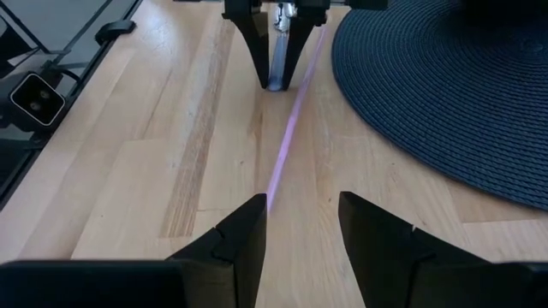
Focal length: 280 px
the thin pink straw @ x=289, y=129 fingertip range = 151 mm
